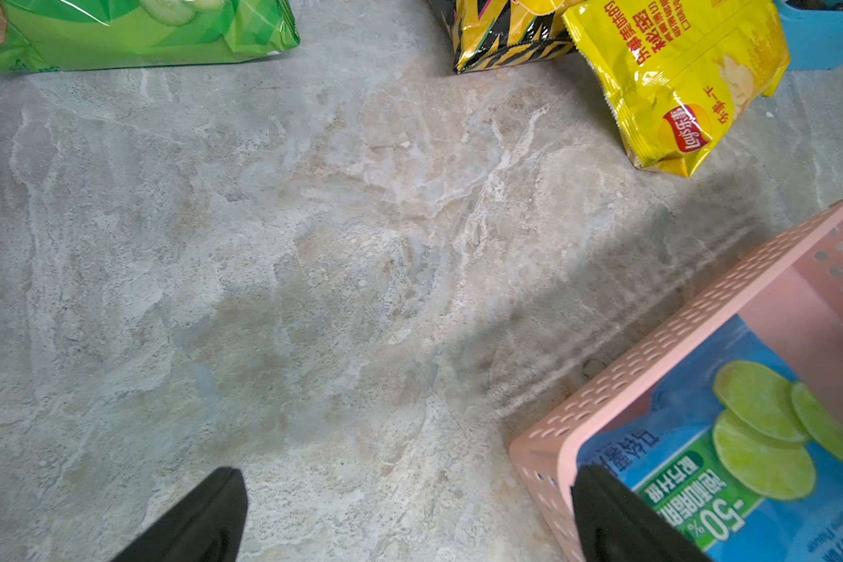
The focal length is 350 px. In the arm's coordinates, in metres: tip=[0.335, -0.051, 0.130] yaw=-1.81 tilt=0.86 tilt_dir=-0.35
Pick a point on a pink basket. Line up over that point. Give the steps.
Pink basket: pixel (816, 289)
Spot straight below the gripper: (385, 457)
Gap right in the picture ≈ 0.366 m
Gap up in the picture ≈ 0.118 m
Picture right, in the arm's axes = (cos(yaw), sin(yaw)) = (cos(-1.81), sin(-1.81)) = (-0.237, -0.972)
Picture up, in the arm's axes = (-sin(yaw), cos(yaw)) = (0.972, -0.237)
Move = gap right × picture right + gap up × picture up = 0.366 × (-0.237, -0.972) + 0.118 × (0.972, -0.237) = (0.028, -0.384) m
New position = tip + move = (0.335, -0.051) + (0.028, -0.384) = (0.363, -0.435) m
Distance to move = √(0.028² + (-0.384)²) = 0.385 m
Lined up already (within 0.02 m)? 0.385 ≥ 0.02, so no
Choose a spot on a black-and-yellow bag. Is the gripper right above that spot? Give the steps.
Black-and-yellow bag: pixel (502, 12)
Spot straight below the gripper: (385, 457)
Gap right in the picture ≈ 0.088 m
Gap up in the picture ≈ 0.317 m
Picture right, in the arm's axes = (cos(yaw), sin(yaw)) = (cos(-1.81), sin(-1.81)) = (-0.237, -0.972)
Picture up, in the arm's axes = (-sin(yaw), cos(yaw)) = (0.972, -0.237)
Move = gap right × picture right + gap up × picture up = 0.088 × (-0.237, -0.972) + 0.317 × (0.972, -0.237) = (0.287, -0.161) m
New position = tip + move = (0.335, -0.051) + (0.287, -0.161) = (0.622, -0.212) m
Distance to move = √(0.287² + (-0.161)²) = 0.329 m
Lined up (within 0.02 m)? 0.329 ≥ 0.02, so no
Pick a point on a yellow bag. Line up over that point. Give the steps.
Yellow bag: pixel (679, 40)
Spot straight below the gripper: (385, 457)
Gap right in the picture ≈ 0.236 m
Gap up in the picture ≈ 0.296 m
Picture right, in the arm's axes = (cos(yaw), sin(yaw)) = (cos(-1.81), sin(-1.81)) = (-0.237, -0.972)
Picture up, in the arm's axes = (-sin(yaw), cos(yaw)) = (0.972, -0.237)
Move = gap right × picture right + gap up × picture up = 0.236 × (-0.237, -0.972) + 0.296 × (0.972, -0.237) = (0.232, -0.300) m
New position = tip + move = (0.335, -0.051) + (0.232, -0.300) = (0.567, -0.351) m
Distance to move = √(0.232² + (-0.300)²) = 0.379 m
Lined up already (within 0.02 m)? 0.379 ≥ 0.02, so no
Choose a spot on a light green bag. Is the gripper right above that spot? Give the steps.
Light green bag: pixel (47, 22)
Spot straight below the gripper: (385, 457)
Gap right in the picture ≈ -0.220 m
Gap up in the picture ≈ 0.238 m
Picture right, in the arm's axes = (cos(yaw), sin(yaw)) = (cos(-1.81), sin(-1.81)) = (-0.237, -0.972)
Picture up, in the arm's axes = (-sin(yaw), cos(yaw)) = (0.972, -0.237)
Move = gap right × picture right + gap up × picture up = -0.220 × (-0.237, -0.972) + 0.238 × (0.972, -0.237) = (0.283, 0.157) m
New position = tip + move = (0.335, -0.051) + (0.283, 0.157) = (0.618, 0.106) m
Distance to move = √(0.283² + 0.157²) = 0.324 m
Lined up (within 0.02 m)? 0.324 ≥ 0.02, so no
